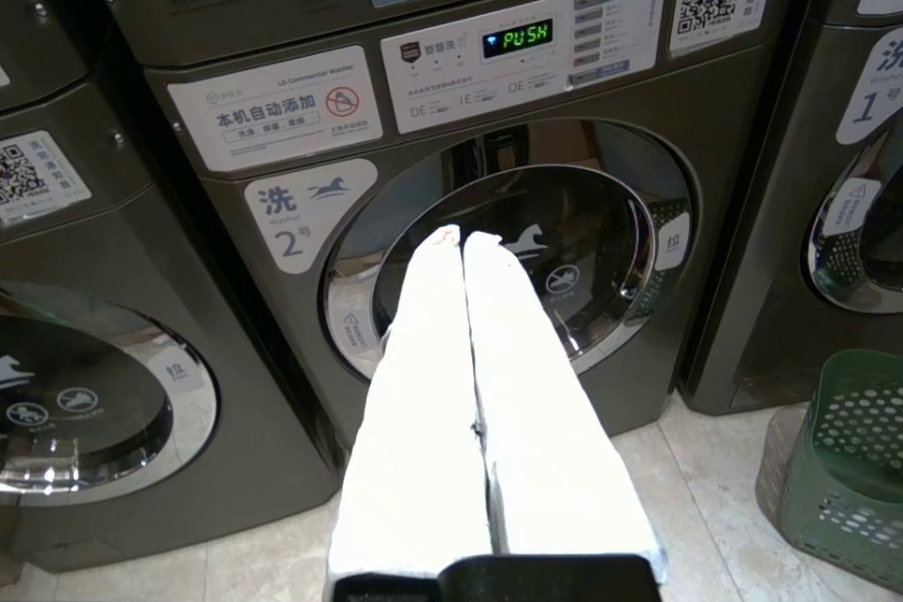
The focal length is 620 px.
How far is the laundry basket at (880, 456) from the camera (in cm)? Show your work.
True size ≈ 39.7 cm
Edge pixels: (880, 352), (880, 583)
Size in the image = 583 - 352 = 231 px
Depth = focal length × true size / size in the image = 620 × 39.7 / 231 = 106.6 cm
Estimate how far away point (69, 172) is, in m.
0.628
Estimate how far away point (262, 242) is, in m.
0.735
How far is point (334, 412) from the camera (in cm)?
106.2
